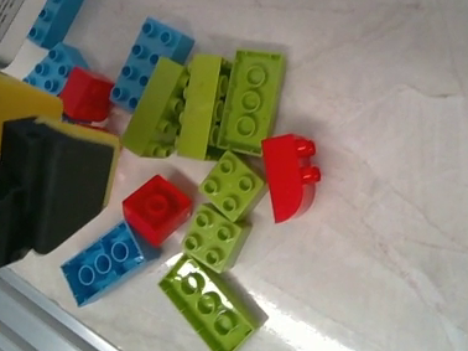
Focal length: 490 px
gripper lateral delta to the lime green brick @ (214, 309) - left by 0.6 cm
gripper lateral delta to the light blue brick @ (159, 42) - left by 4.4 cm
the light blue brick @ (159, 42) depth value - 32.5 cm
